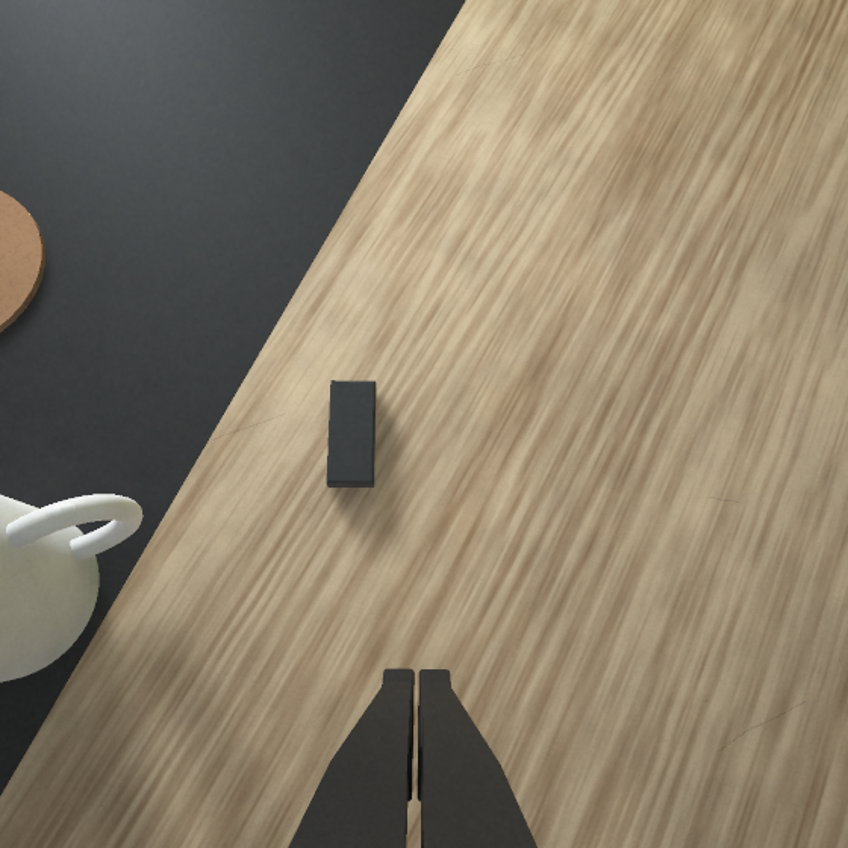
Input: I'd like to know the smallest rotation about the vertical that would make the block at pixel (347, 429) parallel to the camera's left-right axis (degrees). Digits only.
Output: 90
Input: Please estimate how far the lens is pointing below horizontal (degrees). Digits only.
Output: 72
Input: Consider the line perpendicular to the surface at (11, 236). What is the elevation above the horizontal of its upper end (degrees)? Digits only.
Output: 90
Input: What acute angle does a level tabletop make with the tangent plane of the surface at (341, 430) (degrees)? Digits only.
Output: 0
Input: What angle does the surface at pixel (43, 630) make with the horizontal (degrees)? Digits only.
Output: 89
